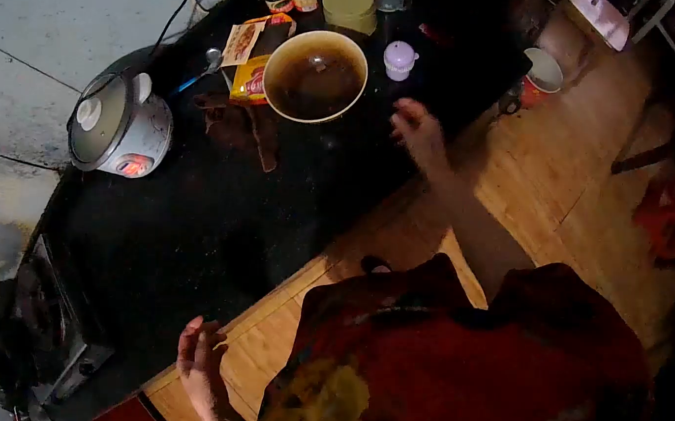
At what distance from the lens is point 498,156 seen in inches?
51.51

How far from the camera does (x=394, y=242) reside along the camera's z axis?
1.205 metres

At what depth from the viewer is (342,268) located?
1.226 meters

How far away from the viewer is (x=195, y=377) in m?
0.315

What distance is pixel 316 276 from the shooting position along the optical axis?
1.291 metres

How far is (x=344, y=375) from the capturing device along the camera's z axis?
22.6 centimetres

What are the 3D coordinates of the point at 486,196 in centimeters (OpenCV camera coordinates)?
(68.5, -5.7, 128.1)

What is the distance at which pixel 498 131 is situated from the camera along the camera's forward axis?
1.300 metres

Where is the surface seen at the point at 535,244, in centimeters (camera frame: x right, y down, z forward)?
(92.1, 17.5, 118.9)

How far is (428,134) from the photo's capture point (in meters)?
0.428

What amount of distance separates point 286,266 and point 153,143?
0.346 m

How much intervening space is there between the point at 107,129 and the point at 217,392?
1.469 ft

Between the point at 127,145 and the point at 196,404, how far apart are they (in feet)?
1.407

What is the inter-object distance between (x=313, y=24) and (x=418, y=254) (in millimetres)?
963

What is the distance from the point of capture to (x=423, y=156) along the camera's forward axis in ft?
1.378

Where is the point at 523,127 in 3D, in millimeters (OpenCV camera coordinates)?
(917, -392, 1249)
